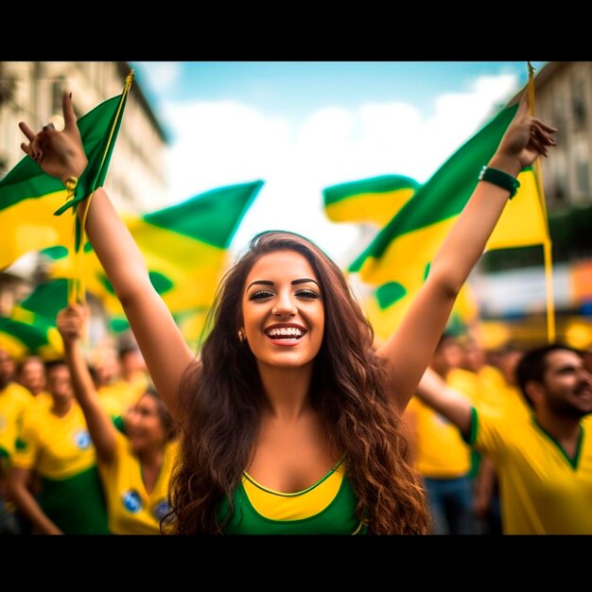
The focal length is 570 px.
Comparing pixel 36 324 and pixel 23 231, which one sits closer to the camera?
pixel 23 231

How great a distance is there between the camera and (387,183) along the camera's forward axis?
306cm

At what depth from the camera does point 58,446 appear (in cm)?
328

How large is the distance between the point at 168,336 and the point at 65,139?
73 centimetres

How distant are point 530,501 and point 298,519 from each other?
47.2 inches

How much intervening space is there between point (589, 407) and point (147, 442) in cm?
198

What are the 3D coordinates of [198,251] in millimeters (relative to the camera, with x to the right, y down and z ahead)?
(-508, -233, 2965)

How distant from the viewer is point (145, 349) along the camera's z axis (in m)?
1.79

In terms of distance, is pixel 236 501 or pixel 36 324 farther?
pixel 36 324

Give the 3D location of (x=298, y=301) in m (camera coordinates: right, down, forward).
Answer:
(0.01, 0.02, 1.76)

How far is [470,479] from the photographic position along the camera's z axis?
448cm

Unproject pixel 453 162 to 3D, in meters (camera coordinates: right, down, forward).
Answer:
(0.70, -0.59, 2.52)

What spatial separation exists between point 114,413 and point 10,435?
67 centimetres

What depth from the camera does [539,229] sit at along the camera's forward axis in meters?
2.56

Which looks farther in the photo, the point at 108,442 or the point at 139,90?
the point at 139,90

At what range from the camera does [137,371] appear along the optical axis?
187 inches

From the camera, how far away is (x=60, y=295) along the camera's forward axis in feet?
10.3

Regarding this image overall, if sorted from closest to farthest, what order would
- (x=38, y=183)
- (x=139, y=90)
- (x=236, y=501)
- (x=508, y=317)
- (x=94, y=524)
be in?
(x=236, y=501), (x=38, y=183), (x=94, y=524), (x=508, y=317), (x=139, y=90)

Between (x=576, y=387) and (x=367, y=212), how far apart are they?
1354 mm

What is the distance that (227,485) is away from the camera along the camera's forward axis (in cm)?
163

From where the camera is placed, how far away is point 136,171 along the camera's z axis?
14.9 metres

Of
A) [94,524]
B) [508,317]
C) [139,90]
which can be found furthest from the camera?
[139,90]

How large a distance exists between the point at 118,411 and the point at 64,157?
2342 mm
